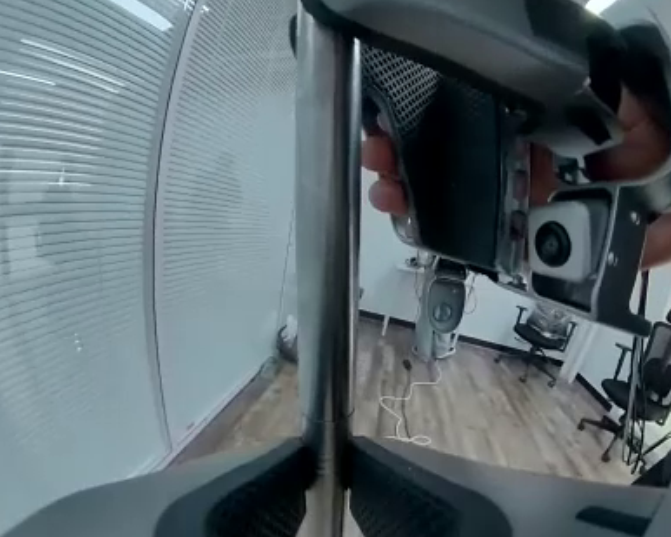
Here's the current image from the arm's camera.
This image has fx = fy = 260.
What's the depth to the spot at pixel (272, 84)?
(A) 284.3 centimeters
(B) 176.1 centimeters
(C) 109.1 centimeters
(C)

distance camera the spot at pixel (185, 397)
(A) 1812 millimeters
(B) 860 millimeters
(B)

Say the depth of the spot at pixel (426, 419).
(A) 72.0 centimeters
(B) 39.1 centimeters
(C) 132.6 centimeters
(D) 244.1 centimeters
(C)

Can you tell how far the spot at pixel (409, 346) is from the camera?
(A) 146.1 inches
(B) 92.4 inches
(B)

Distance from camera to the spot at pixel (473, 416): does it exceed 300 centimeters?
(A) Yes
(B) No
(B)

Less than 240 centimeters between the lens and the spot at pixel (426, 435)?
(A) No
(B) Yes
(B)

